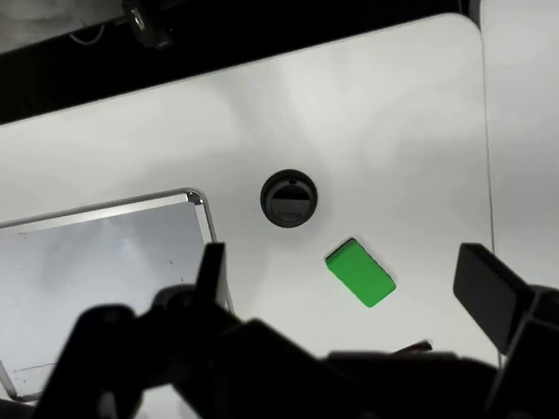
Point (510,130) is farther from the camera than point (510,319) by 465 mm.
The distance between the camera and point (476,151) comes out to 599 mm.
Point (502,251) has a depth from the camera of 664 mm.
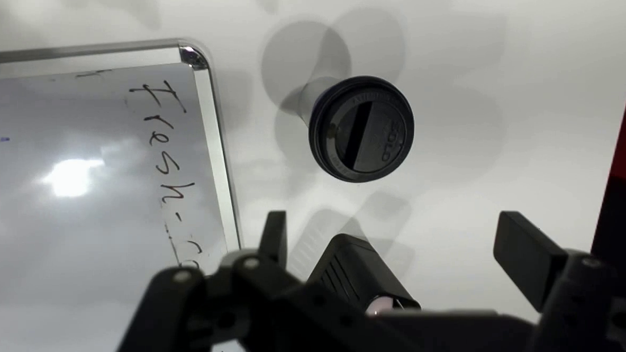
The distance between the camera and point (8,79) comes out to 280 mm.
Point (208,138) has a depth from the camera of 339 mm.
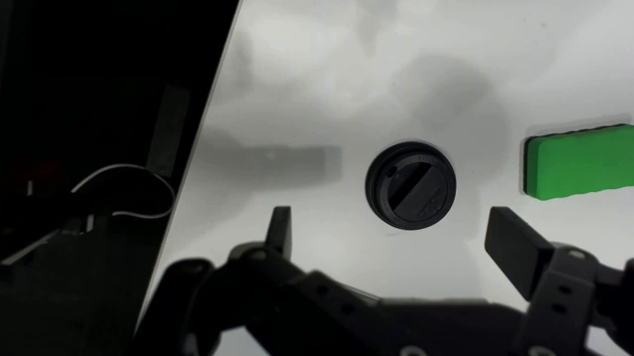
The distance between the camera and point (212,260) comes out to 321 mm.
Point (218,116) has a depth from the camera of 289 mm.
